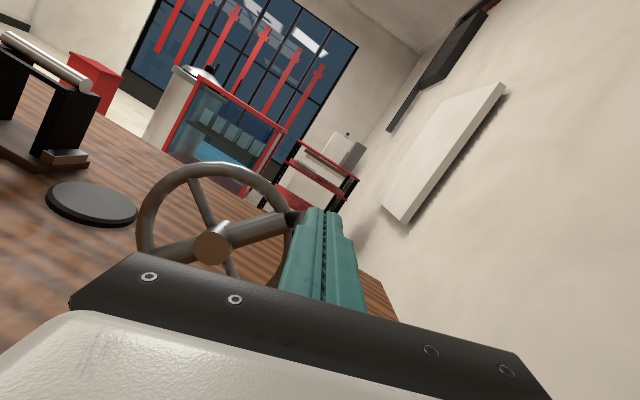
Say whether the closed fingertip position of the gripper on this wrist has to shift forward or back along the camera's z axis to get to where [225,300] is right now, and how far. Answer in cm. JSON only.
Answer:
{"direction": "back", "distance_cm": 12.2}

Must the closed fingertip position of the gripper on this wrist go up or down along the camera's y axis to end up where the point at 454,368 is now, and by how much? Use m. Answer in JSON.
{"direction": "down", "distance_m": 0.023}

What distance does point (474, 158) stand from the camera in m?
1.37

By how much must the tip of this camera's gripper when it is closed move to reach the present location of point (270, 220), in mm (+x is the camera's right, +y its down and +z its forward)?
(-44, 0, 52)

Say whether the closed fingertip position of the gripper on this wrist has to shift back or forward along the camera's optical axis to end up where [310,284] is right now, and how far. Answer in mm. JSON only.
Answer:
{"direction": "back", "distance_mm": 88}

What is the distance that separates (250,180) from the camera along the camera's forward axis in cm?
23.3

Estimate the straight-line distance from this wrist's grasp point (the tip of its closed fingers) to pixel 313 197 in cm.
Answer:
342.3

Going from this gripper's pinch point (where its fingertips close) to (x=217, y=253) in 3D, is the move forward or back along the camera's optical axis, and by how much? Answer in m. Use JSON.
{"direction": "forward", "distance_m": 0.049}

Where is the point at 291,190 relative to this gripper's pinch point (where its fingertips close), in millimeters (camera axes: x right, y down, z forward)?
(-381, -145, 3397)

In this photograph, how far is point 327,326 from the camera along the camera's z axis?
0.07 meters

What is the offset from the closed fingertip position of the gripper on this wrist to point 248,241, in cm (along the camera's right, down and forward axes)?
(-6.5, 2.0, 5.6)

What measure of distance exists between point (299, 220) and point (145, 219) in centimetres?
14.6

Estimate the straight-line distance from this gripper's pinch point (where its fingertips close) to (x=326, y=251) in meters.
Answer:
0.06

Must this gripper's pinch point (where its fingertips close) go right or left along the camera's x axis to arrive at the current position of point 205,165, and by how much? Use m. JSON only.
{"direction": "left", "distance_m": 0.099}

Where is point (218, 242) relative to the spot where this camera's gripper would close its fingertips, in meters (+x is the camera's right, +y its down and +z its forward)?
(-0.088, 0.019, 0.047)

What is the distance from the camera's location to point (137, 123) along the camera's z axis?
3.43m

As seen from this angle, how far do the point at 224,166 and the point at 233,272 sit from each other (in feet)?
0.33

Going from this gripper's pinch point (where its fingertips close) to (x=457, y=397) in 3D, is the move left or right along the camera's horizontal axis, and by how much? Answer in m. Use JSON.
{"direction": "right", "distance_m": 0.029}

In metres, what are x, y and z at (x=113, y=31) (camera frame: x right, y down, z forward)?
(-3.327, -2.715, 4.323)
